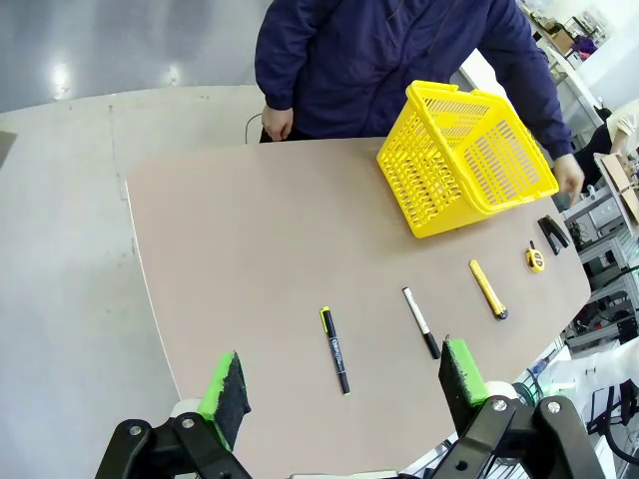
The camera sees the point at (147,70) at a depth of 159.2 centimeters.
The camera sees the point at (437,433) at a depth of 54.2 centimeters.
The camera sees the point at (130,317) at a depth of 116.5 centimeters.
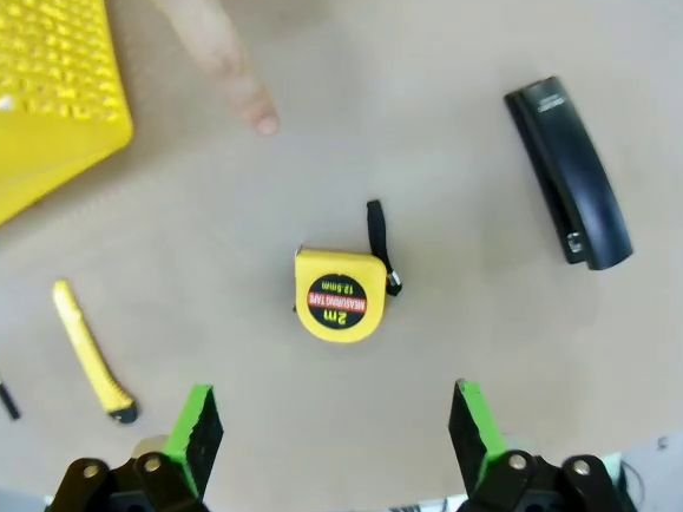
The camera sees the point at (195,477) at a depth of 9.9 centimeters.
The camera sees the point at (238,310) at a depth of 33.1 centimeters.
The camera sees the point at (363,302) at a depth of 25.9 centimeters.
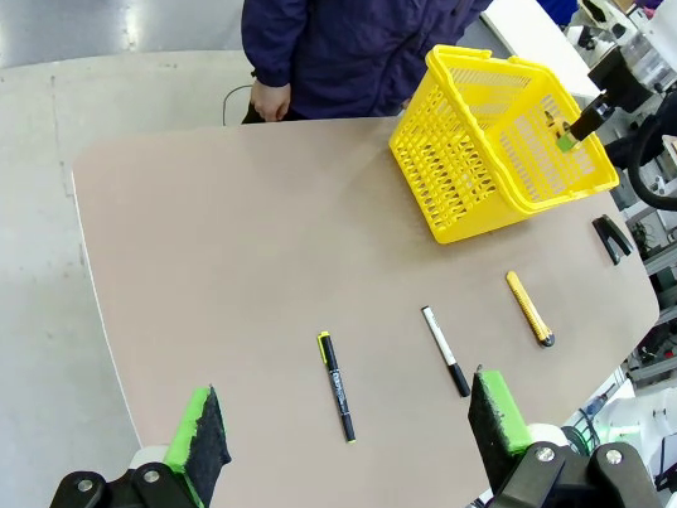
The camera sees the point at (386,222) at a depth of 65.2 centimeters.
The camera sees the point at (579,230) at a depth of 91.0 centimeters.
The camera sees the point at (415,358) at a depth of 58.5 centimeters.
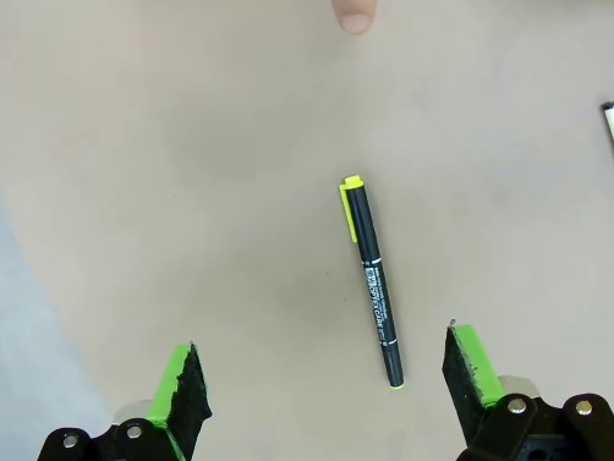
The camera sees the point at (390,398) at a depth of 27.4 centimeters.
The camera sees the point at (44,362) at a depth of 106.3 centimeters.
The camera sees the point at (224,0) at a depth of 22.5 centimeters.
